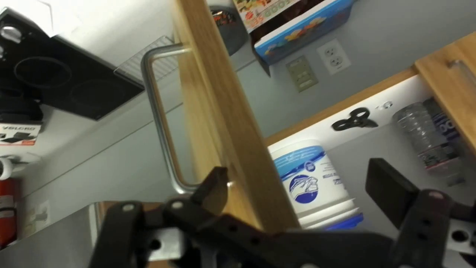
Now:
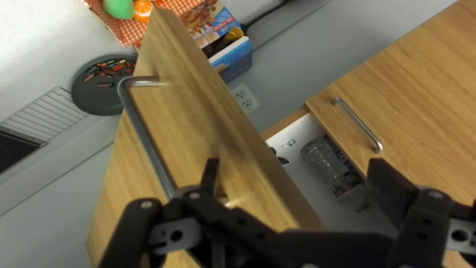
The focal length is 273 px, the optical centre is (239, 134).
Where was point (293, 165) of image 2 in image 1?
[382, 129]
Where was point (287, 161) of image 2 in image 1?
[376, 125]
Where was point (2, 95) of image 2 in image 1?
[123, 41]
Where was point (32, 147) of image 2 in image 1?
[139, 89]
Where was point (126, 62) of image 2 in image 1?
[223, 14]
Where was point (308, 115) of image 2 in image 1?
[416, 77]
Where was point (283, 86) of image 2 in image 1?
[381, 44]
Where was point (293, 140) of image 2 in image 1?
[390, 103]
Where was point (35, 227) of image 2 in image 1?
[140, 155]
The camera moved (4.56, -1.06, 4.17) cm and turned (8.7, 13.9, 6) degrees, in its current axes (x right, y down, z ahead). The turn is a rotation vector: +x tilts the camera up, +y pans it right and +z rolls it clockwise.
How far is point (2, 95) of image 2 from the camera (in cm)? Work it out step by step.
In image 1: (123, 41)
Lens distortion: small
Corrected for the turn = (123, 41) rotated by (-8.7, -13.9, -6) degrees = (32, 93)
Disparity in x = 32 - 2 = 30 px
Pixels from centre = 32 - 239 = -207 px
Depth = (focal length * move right - pixels from centre * move ahead) / disparity = (273 * 4.56 - (-207) * 4.17) / 30 = (1244.88 - (-863.19)) / 30 = 2108.07 / 30 = 70.3 cm
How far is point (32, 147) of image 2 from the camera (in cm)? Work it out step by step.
In image 1: (139, 89)
Lens distortion: small
Corrected for the turn = (139, 89) rotated by (-8.7, -13.9, -6) degrees = (54, 144)
Disparity in x = 54 - 32 = 22 px
Pixels from centre = 54 - 239 = -185 px
Depth = (focal length * move right - pixels from centre * move ahead) / disparity = (273 * 4.56 - (-185) * 4.17) / 22 = (1244.88 - (-771.45)) / 22 = 2016.33 / 22 = 91.7 cm
